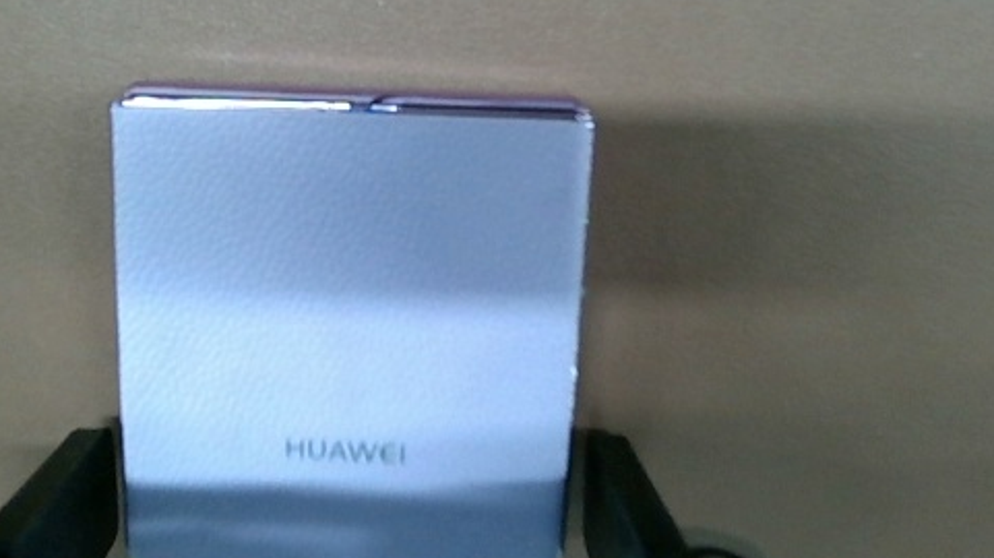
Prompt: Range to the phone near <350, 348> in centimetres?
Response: 13.1

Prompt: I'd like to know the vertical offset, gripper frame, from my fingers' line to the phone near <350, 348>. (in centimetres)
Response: up 3.3

